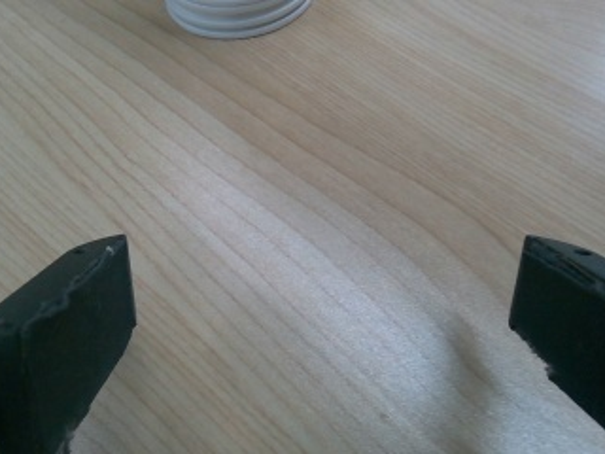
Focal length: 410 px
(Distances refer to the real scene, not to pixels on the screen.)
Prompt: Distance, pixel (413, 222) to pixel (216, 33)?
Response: roughly 12.2 cm

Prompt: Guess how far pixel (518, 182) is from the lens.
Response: Somewhere near 14.0 cm.

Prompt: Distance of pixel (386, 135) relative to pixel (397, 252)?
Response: Straight line: 4.8 cm.

